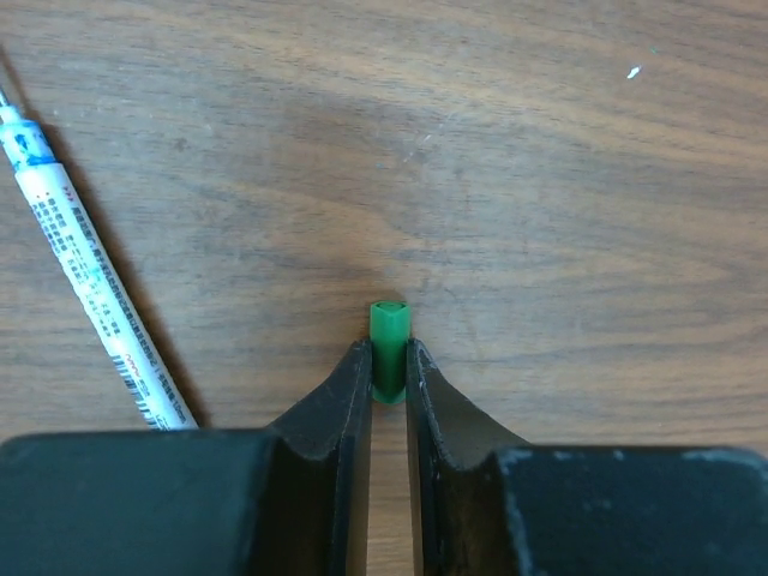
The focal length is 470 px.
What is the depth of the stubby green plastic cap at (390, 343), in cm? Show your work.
True size: about 3.2 cm
Edges: (390, 301), (390, 403)
Size in the image = 403 - 301 = 102 px
Depth = focal length * true size / size in the image = 470 * 3.2 / 102 = 14.7 cm
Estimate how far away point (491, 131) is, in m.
0.139
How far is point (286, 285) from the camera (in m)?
0.143
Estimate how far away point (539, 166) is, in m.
0.143
